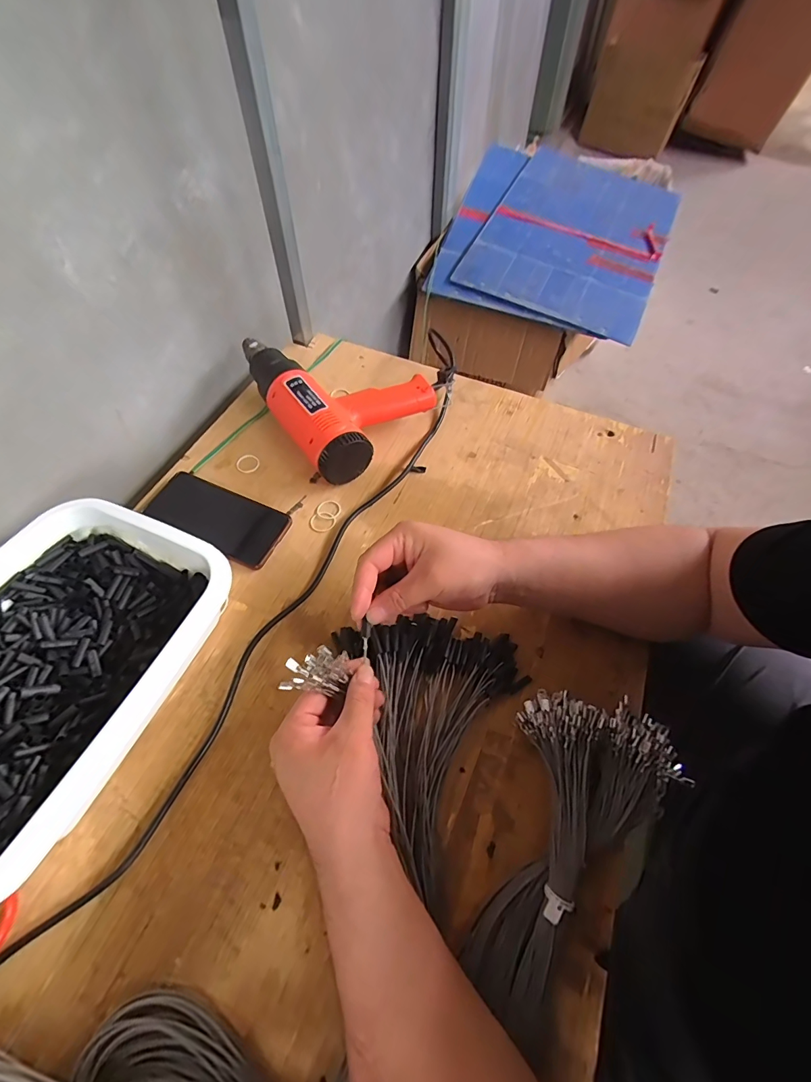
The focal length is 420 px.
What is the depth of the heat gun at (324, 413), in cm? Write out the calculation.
Opposite edges: (245, 338), (365, 470)
Actual size: about 24.1 cm
Size in the image = sqrt((365 - 245)^2 + (470 - 338)^2) = 178 px
Depth = focal length * actual size / size in the image = 420 * 24.1 / 178 = 56.9 cm
